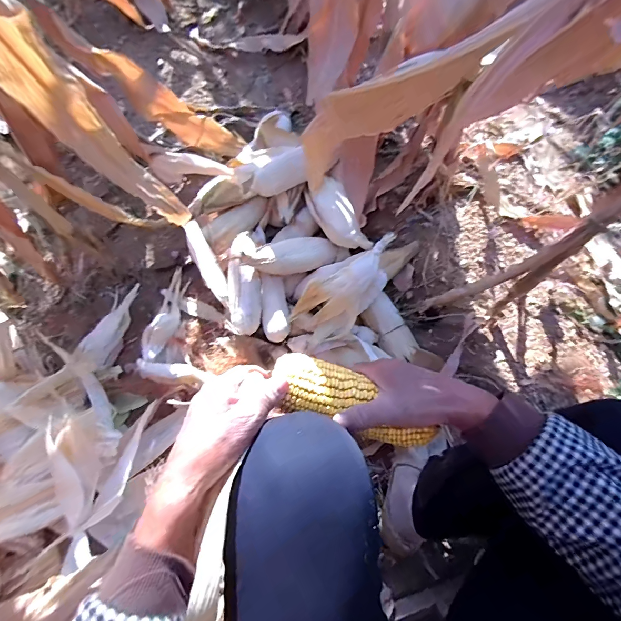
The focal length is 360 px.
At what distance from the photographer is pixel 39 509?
59.8 cm

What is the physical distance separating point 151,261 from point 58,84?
415 mm

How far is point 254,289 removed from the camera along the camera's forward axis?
74.3cm

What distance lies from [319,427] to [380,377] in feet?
0.279

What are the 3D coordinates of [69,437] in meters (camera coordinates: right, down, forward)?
(-0.379, 0.199, 0.561)

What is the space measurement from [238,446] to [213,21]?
1542 mm

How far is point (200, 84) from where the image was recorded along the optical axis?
1.073 m

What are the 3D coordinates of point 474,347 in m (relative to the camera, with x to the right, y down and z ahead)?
(0.326, 0.073, 0.709)

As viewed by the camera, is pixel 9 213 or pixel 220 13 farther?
pixel 220 13

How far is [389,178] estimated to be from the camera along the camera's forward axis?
2.439 feet

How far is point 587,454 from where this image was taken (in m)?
0.284

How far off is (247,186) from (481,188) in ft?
1.725

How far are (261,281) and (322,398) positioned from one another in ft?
1.479

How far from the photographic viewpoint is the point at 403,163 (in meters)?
0.719

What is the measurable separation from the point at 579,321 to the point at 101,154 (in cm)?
95.0

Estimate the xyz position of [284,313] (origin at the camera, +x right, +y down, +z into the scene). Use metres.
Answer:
(-0.055, 0.007, 0.765)

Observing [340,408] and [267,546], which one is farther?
[340,408]

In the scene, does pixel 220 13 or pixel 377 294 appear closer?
pixel 377 294

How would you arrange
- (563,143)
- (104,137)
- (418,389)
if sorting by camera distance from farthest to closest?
1. (563,143)
2. (104,137)
3. (418,389)

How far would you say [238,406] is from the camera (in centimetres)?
31.0

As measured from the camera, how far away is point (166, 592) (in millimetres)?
246

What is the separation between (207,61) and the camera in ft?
3.745

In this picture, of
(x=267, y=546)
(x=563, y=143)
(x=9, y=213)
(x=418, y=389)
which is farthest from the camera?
(x=563, y=143)
